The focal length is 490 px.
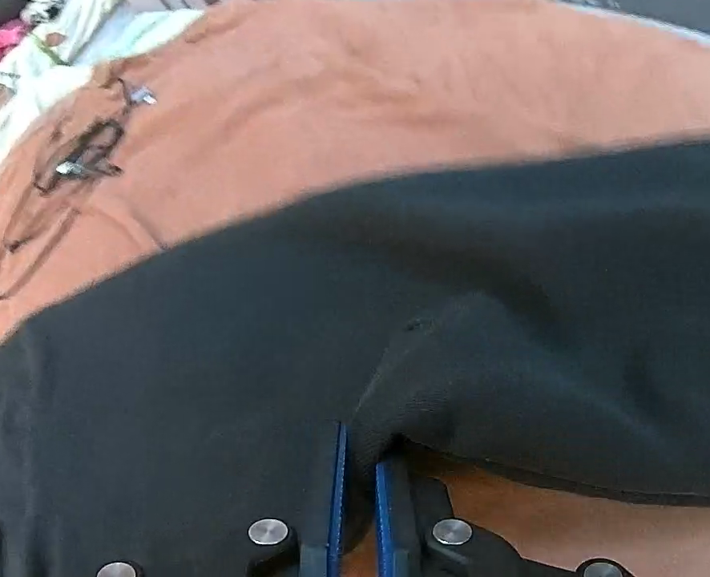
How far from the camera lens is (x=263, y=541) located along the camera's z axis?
7.2 centimetres

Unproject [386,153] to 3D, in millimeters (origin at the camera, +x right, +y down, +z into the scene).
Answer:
(16, -67, 243)

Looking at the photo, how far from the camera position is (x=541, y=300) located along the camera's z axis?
125 mm

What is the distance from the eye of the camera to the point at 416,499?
8.6cm

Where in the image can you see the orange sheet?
(444,90)

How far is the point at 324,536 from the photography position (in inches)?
2.96

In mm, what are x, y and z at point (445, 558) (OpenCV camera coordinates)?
(14, 42, 70)

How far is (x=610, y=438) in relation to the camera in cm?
10.1

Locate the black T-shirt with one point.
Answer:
(524,316)

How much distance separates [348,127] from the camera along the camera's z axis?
26.5cm

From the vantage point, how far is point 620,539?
0.11 meters

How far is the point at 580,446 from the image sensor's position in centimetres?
10.2
